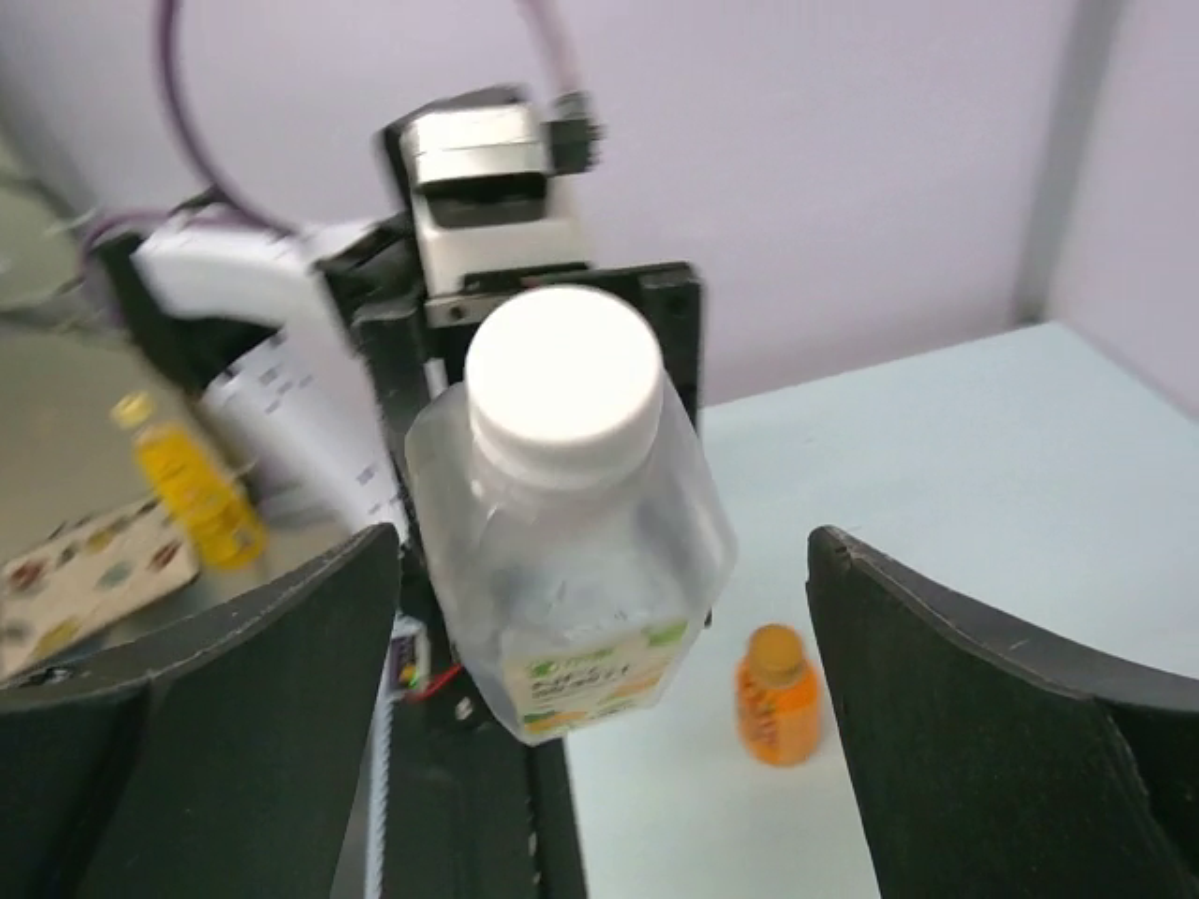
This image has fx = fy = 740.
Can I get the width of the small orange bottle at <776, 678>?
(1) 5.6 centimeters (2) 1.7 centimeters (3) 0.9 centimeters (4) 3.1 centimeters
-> 1
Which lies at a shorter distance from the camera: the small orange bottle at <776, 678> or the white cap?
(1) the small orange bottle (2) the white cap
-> 2
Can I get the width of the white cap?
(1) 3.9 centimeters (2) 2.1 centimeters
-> 1
